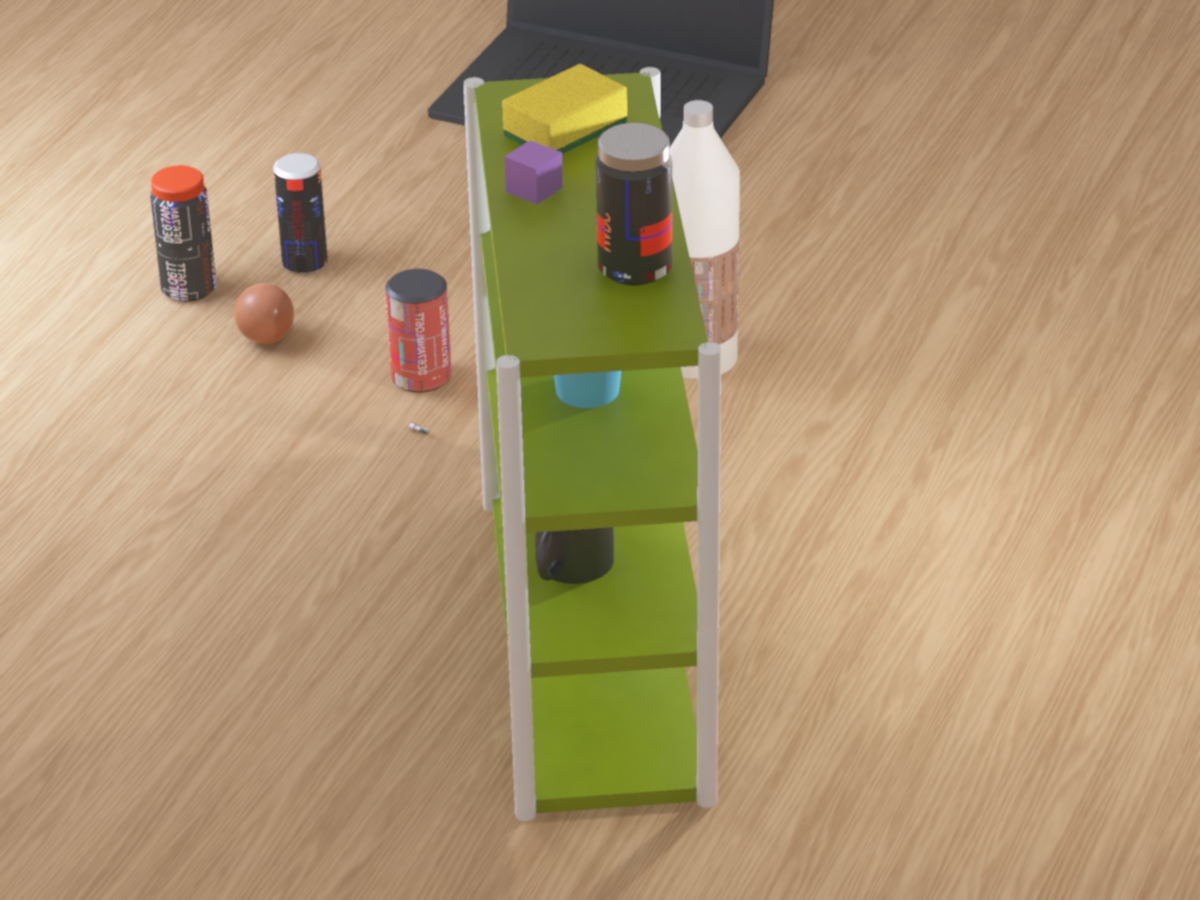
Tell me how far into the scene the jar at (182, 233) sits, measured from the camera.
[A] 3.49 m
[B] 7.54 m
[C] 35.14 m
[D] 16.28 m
A
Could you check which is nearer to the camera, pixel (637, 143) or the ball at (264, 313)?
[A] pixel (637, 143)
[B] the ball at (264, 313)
A
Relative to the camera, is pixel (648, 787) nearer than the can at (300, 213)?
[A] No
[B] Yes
B
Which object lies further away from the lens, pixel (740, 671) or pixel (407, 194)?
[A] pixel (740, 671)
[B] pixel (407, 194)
B
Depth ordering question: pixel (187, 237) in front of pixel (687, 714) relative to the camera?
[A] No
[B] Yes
A
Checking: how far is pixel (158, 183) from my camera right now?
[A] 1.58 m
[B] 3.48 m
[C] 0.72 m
B
